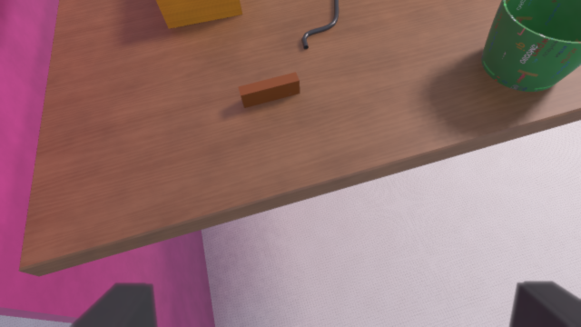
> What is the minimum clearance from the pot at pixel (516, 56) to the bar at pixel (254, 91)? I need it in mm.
217
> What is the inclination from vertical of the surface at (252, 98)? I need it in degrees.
0
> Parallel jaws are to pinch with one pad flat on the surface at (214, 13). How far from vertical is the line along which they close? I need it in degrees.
90
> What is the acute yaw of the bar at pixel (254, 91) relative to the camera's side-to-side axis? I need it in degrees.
16
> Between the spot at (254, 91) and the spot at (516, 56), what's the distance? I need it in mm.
278
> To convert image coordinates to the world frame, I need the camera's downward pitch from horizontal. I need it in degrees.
60
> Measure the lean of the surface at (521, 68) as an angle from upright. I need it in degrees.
9
